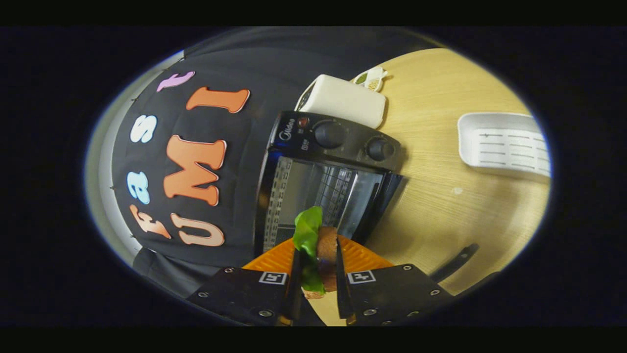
* **camera-to-orange ribbed plate at (x=274, y=257) distance:** 10.5 cm.
* **pixel (x=196, y=164) depth (from camera):** 51.9 cm.
